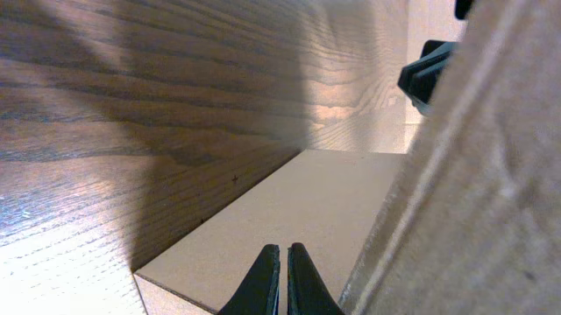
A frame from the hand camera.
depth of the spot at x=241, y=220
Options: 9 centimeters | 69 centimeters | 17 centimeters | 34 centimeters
17 centimeters
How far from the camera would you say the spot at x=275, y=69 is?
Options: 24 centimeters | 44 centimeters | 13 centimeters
24 centimeters
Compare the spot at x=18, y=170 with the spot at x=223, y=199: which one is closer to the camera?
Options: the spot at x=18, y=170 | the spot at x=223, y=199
the spot at x=18, y=170
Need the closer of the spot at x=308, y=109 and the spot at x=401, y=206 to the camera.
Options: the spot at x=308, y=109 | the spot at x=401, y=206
the spot at x=401, y=206
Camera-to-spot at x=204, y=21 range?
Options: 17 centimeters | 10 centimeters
17 centimeters
